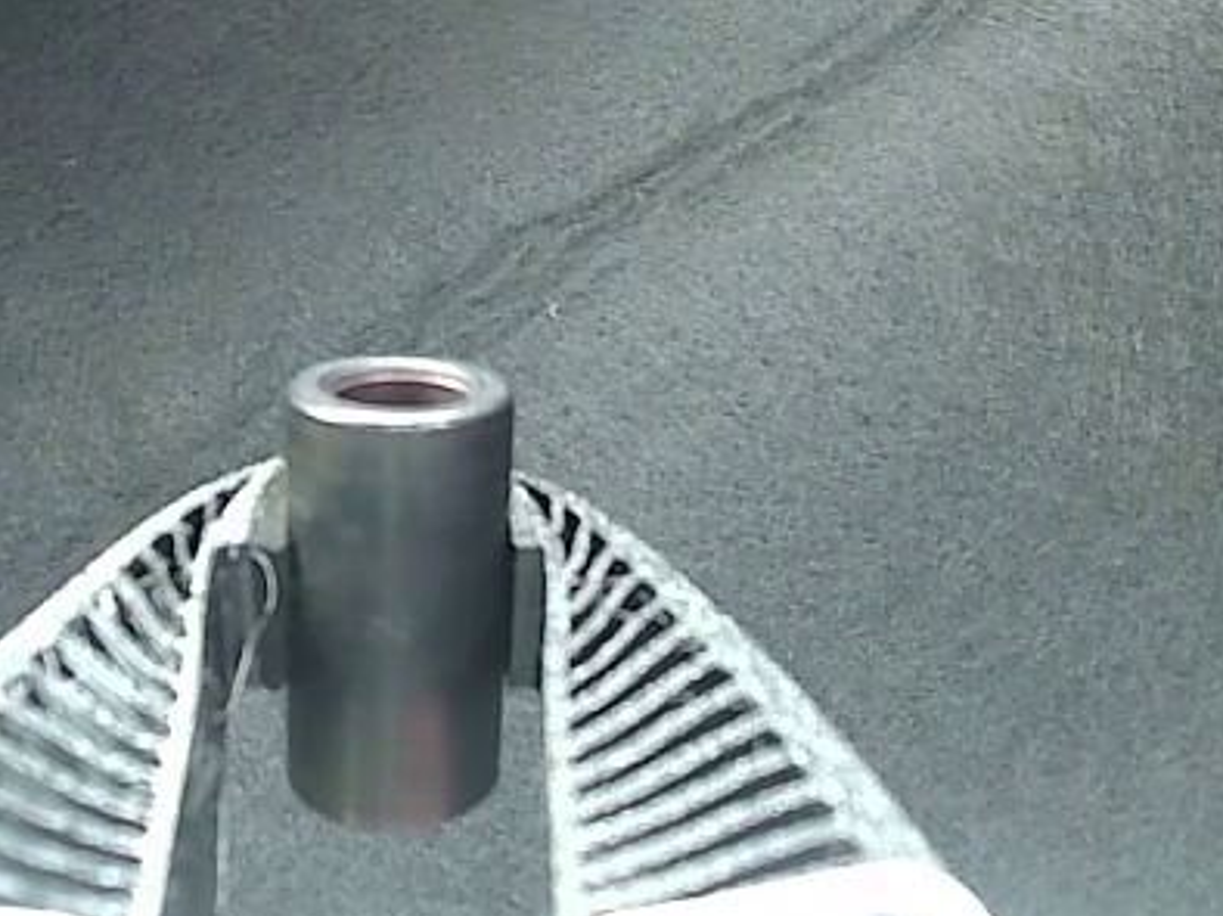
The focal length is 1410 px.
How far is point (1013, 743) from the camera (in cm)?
19.3
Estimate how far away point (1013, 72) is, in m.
0.276
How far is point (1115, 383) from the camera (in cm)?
22.7
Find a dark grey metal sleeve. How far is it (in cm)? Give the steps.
Position in the image: (395, 619)
Edges: (397, 358), (397, 827)
Span in the image = 827 - 358 = 469 px
True span: about 3.9 cm
Depth = focal length * true span / span in the image = 1410 * 3.9 / 469 = 11.7 cm
